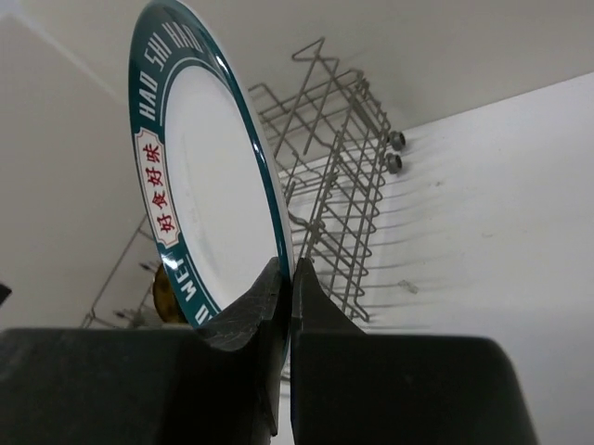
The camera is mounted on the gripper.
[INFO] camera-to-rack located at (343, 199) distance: 622 millimetres.
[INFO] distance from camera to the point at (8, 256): 592 millimetres.
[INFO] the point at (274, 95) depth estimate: 647 millimetres.
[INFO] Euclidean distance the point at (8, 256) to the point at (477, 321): 705 millimetres.
